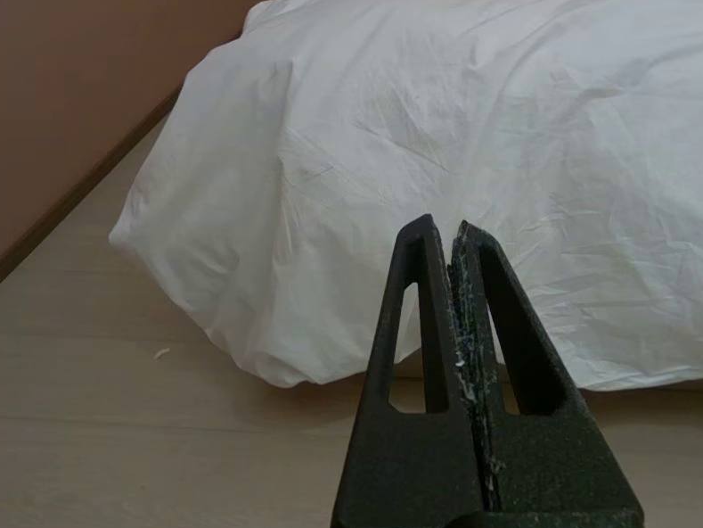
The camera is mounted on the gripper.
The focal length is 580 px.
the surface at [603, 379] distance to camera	70 cm
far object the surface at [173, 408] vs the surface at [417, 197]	The surface at [173, 408]
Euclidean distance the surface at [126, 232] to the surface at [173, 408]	33 cm
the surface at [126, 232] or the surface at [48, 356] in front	The surface at [126, 232]
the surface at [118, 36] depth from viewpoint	172 cm
